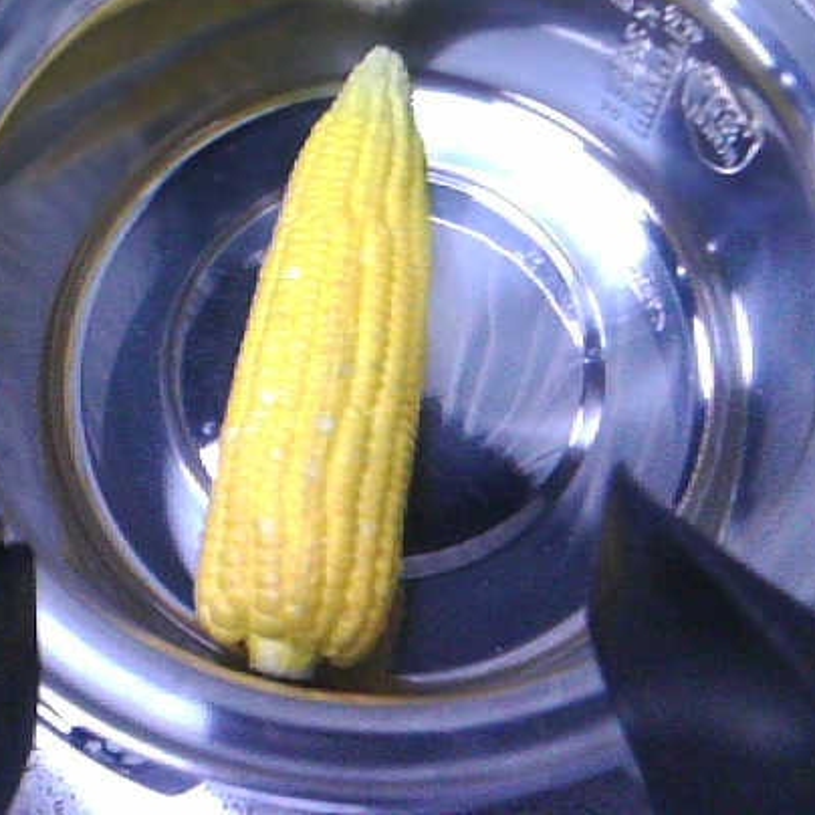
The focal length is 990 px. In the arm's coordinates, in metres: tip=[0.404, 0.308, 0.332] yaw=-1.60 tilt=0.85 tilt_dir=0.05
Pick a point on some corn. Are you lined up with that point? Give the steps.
Corn: at (301, 553)
Going straight down, the gripper lands at: (382, 735)
Offset right in the picture ≈ -0.013 m
Offset up in the picture ≈ 0.030 m
Picture right, in the arm's axes = (cos(yaw), sin(yaw)) = (cos(-1.60), sin(-1.60)) = (-0.029, -1.000)
Picture up, in the arm's axes = (-sin(yaw), cos(yaw)) = (1.000, -0.029)
Move = offset right × picture right + offset up × picture up = -0.013 × (-0.029, -1.000) + 0.030 × (1.000, -0.029) = (0.030, 0.012) m
New position = tip + move = (0.404, 0.308) + (0.030, 0.012) = (0.434, 0.320) m
Distance to move = √(0.030² + 0.012²) = 0.032 m
Lined up (within 0.02 m)? 0.032 ≥ 0.02, so no
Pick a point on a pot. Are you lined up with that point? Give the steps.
Pot: at (686, 271)
Going straight down, the gripper lands at: (382, 735)
Offset right in the picture ≈ 0.094 m
Offset up in the picture ≈ 0.111 m
Picture right, in the arm's axes = (cos(yaw), sin(yaw)) = (cos(-1.60), sin(-1.60)) = (-0.029, -1.000)
Picture up, in the arm's axes = (-sin(yaw), cos(yaw)) = (1.000, -0.029)
Move = offset right × picture right + offset up × picture up = 0.094 × (-0.029, -1.000) + 0.111 × (1.000, -0.029) = (0.108, -0.097) m
New position = tip + move = (0.404, 0.308) + (0.108, -0.097) = (0.512, 0.211) m
Distance to move = √(0.108² + (-0.097)²) = 0.145 m
Lined up (within 0.02 m)? 0.145 ≥ 0.02, so no
